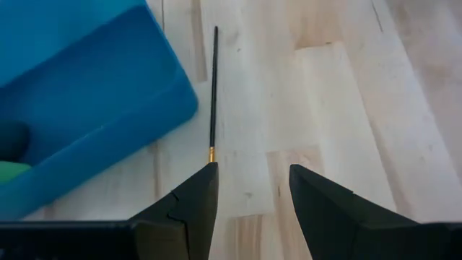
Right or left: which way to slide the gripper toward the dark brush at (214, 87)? Left
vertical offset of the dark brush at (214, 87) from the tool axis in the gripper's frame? 0.019 metres up
